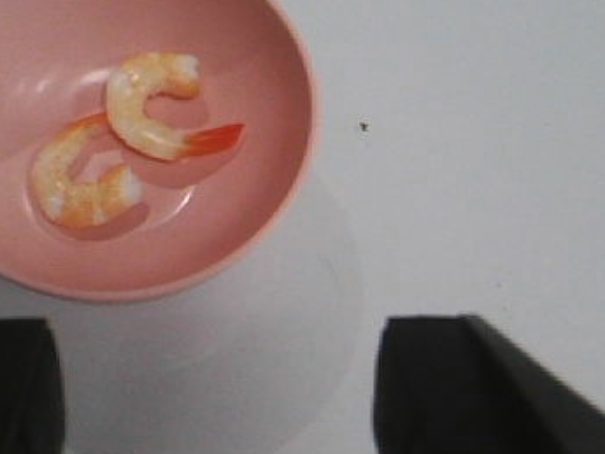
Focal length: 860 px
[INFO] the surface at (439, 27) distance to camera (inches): 14.6
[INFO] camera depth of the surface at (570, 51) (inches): 14.7
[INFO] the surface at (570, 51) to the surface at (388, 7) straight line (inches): 3.0
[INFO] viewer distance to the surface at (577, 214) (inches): 13.7
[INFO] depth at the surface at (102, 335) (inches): 12.1
